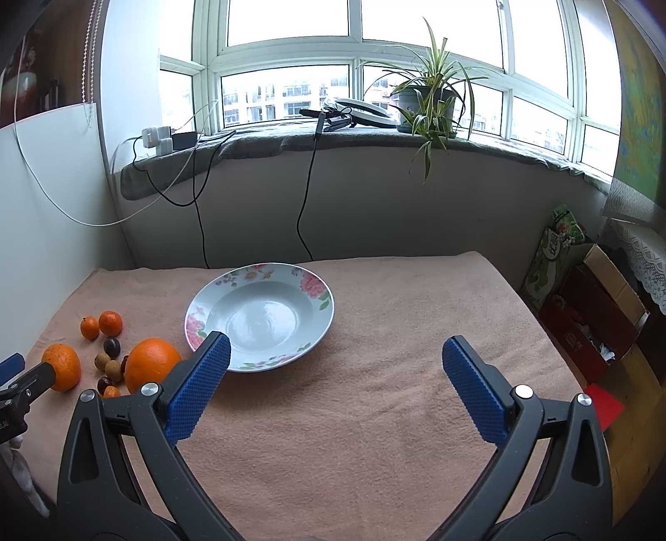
<question>What's the length of the vector from the green bag at 554,258 to the floral plate at 321,306? Roughly is fine.</question>
<answer>694 mm.</answer>
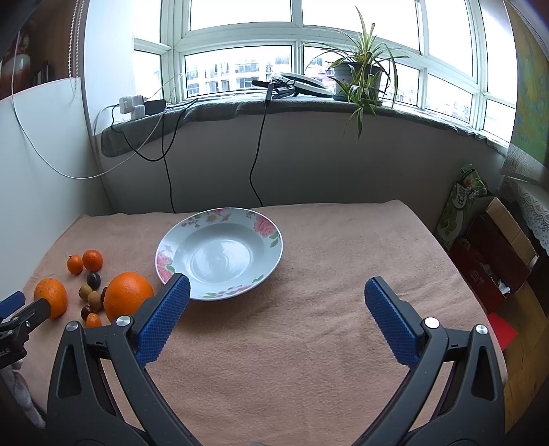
<question>What's the length of the vector from the floral white plate at 271,233 to the large orange at 128,295? Roughly is fine.</question>
<answer>206 mm.</answer>
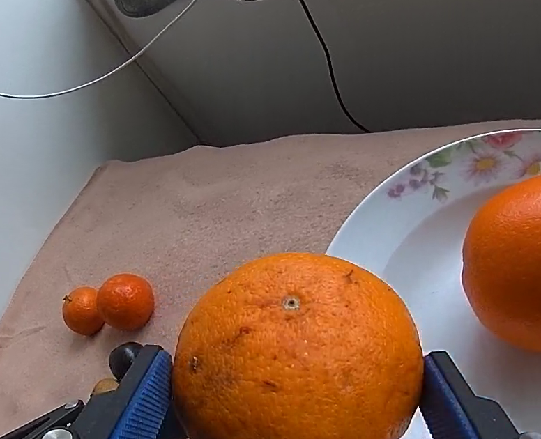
<question>What's the length of the vector from the point at 236,86 to the big speckled orange at 299,366? Roughly is fine.</question>
<answer>448 mm.</answer>
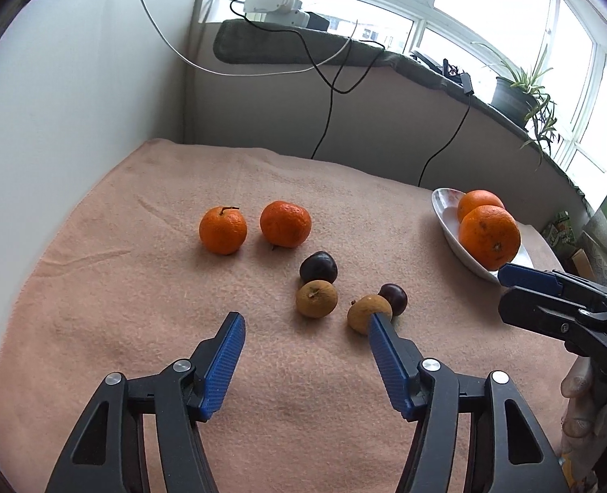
<question>What's the length of the vector from the point at 373,442 to the longan at 316,298? Roughly is fine.</question>
<answer>96 mm.</answer>
